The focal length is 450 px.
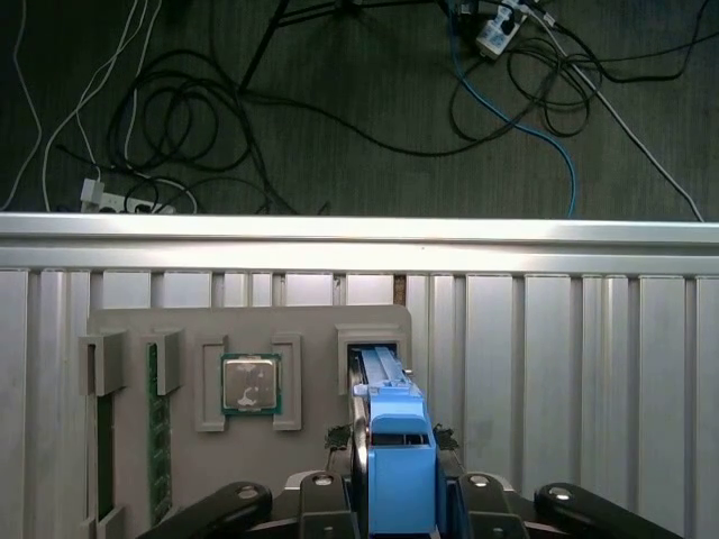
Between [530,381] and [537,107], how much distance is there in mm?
1046

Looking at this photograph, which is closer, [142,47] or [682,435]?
[682,435]

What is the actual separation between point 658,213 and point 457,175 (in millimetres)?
541

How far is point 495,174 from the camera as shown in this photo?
113.7 centimetres

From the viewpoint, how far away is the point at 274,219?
0.292m

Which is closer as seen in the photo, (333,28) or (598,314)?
(598,314)

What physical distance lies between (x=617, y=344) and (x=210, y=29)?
1.201 m

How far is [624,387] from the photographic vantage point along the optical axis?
0.297m

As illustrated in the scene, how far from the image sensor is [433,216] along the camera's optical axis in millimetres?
1129

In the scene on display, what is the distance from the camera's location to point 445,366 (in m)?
0.293

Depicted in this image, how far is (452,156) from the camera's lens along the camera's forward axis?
1.133 m

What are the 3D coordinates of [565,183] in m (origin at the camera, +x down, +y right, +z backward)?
(-0.237, 0.533, -1.142)

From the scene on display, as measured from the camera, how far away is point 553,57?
1.142 metres

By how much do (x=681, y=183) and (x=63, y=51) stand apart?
1641 mm

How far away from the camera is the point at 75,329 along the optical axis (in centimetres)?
28.7

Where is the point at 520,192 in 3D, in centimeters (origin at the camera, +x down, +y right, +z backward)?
(-21.2, 41.4, -113.8)

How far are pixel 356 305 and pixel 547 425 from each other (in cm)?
15.1

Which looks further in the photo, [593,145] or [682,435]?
[593,145]

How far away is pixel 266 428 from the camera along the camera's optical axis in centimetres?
28.1

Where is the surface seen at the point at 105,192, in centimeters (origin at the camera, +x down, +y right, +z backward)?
(-20.7, -63.9, -110.7)

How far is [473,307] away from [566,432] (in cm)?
10.5
